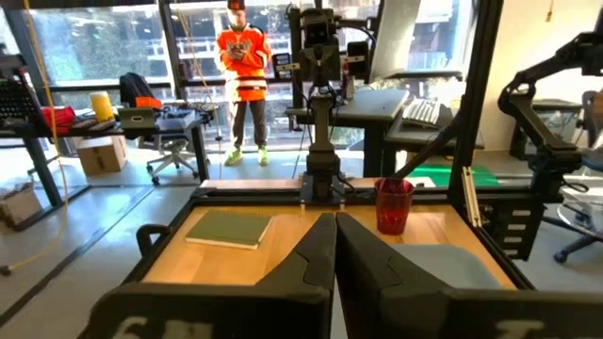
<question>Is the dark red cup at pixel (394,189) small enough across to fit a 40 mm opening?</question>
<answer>No.</answer>
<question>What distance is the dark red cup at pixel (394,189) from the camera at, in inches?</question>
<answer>Maybe 29.4 in.</answer>
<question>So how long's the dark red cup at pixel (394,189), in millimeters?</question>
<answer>I'd guess 134 mm.</answer>
